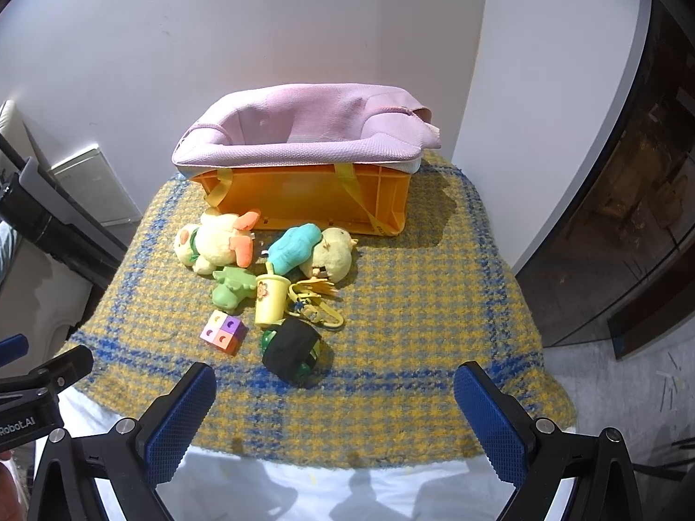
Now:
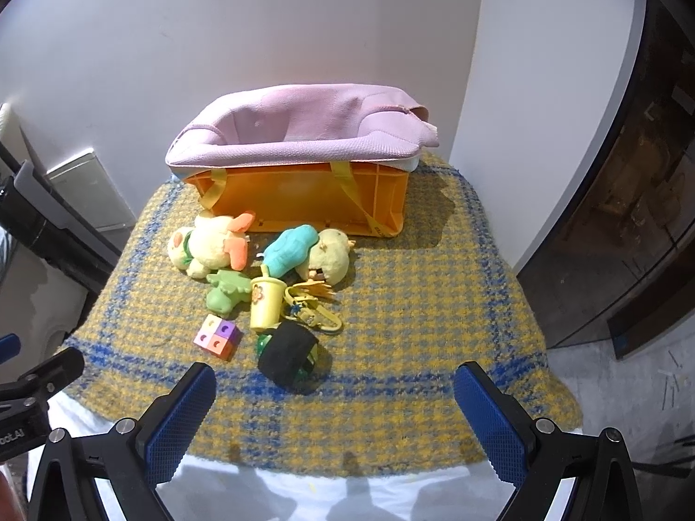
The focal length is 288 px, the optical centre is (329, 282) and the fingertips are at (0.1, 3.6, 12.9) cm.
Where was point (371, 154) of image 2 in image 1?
[374, 157]
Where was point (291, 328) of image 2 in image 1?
[294, 325]
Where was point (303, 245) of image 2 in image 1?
[306, 244]
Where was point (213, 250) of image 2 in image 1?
[218, 247]
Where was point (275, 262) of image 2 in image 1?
[279, 260]
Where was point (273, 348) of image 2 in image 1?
[277, 344]
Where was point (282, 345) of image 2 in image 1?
[286, 342]
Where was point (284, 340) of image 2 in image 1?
[288, 337]
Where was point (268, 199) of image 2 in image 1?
[272, 198]
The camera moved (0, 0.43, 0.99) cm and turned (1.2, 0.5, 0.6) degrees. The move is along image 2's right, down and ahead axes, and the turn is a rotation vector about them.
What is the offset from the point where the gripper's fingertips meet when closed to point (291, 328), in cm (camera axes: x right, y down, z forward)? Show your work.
In image 1: (294, 325)
Lens distortion: small
Corrected for the turn = (294, 325) rotated by (-1.2, -0.5, -0.6) degrees = (292, 332)
Shift in y = 332 - 328 = 4 px, too small to triangulate
Depth by eye ≈ 26.2 cm
Right of the camera ≈ -3.6 cm
Down from the camera ≈ 4.3 cm
From the fingertips = (right, down, depth) - fingertips = (-3.6, 4.3, 26.2) - (0.1, 3.6, 12.9) = (-3.7, 0.7, 13.3) cm
Between the fingers? no
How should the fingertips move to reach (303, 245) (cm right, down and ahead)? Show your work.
In image 1: (306, 244)
Lens distortion: small
Corrected for the turn = (306, 244) rotated by (-1.2, -0.5, -0.6) degrees = (303, 250)
Shift in y = 250 - 245 = 5 px, too small to triangulate
Depth by eye ≈ 31.3 cm
Right of the camera = (x - centre x) · depth / focal length = (303 - 329) · 31.3 / 288 = -2.8 cm
Down from the camera = (y - centre y) · depth / focal length = (245 - 282) · 31.3 / 288 = -4.0 cm
From the fingertips = (right, down, depth) - fingertips = (-2.8, -4.0, 31.3) - (0.1, 3.6, 12.9) = (-2.9, -7.6, 18.4) cm
Between the fingers? no
